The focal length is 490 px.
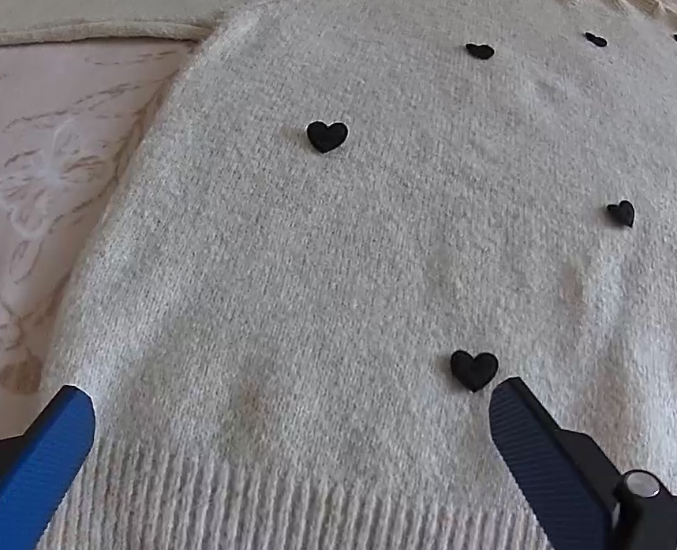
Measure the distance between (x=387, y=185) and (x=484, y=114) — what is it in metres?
0.082

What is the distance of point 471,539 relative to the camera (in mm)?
151

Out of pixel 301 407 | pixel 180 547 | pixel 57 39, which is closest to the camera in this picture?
pixel 180 547

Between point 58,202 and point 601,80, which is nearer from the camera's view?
point 58,202

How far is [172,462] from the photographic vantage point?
0.152m

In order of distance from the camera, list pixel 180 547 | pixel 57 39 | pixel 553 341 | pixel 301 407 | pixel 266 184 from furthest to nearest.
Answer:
1. pixel 57 39
2. pixel 266 184
3. pixel 553 341
4. pixel 301 407
5. pixel 180 547

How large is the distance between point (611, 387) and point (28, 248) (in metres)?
0.271

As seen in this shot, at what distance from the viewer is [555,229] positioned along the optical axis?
220 millimetres

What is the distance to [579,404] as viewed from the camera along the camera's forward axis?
17.9 cm

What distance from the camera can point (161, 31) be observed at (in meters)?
0.275

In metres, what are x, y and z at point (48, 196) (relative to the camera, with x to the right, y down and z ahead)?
(-0.146, -0.039, 0.213)

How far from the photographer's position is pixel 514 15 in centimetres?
31.5

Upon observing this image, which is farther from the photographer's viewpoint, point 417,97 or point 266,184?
point 417,97

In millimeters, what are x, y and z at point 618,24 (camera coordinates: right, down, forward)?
(251, -210, 334)

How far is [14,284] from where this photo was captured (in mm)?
188

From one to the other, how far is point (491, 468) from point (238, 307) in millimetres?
115

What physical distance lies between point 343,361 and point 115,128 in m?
0.177

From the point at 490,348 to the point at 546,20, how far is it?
0.278 metres

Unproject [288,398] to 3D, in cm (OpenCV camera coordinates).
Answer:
(-1.7, 4.4, 16.9)

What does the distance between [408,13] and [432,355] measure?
0.778 ft

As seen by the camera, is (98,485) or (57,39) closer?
(98,485)

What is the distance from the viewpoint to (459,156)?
23.6 cm

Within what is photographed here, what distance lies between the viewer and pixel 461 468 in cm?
16.5
